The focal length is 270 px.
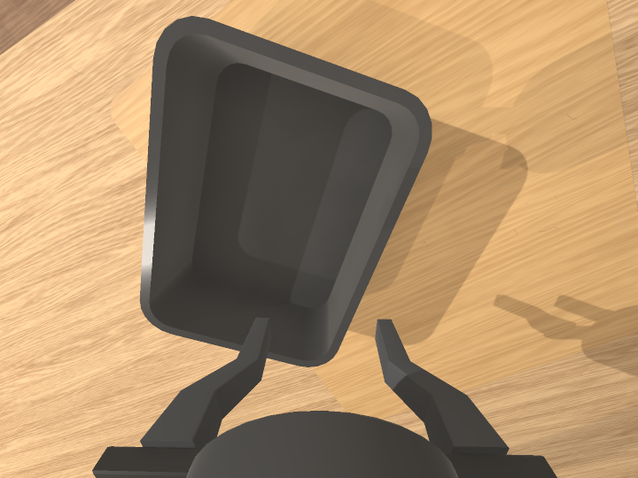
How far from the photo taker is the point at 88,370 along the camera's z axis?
30.8 centimetres

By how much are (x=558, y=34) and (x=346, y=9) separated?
13.8 cm

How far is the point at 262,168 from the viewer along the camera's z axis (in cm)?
20.9

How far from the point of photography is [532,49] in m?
0.177

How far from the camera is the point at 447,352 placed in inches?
11.05

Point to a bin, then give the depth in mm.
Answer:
(268, 188), 215 mm

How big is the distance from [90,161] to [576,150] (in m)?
0.375

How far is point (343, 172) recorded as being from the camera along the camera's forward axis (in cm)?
20.9

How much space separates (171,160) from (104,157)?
10.1 cm

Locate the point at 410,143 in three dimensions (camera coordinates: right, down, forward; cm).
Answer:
(5.2, -5.4, 15.1)

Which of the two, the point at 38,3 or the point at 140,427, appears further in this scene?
the point at 38,3

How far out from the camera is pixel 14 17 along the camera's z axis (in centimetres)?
86.8

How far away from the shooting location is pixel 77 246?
0.805 feet

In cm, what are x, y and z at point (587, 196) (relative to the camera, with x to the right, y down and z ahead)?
(21.4, -3.4, 21.4)

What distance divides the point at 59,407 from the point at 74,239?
0.251 meters

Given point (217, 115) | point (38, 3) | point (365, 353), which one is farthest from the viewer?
point (38, 3)

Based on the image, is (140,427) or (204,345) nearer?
(204,345)

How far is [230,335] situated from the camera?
202 millimetres
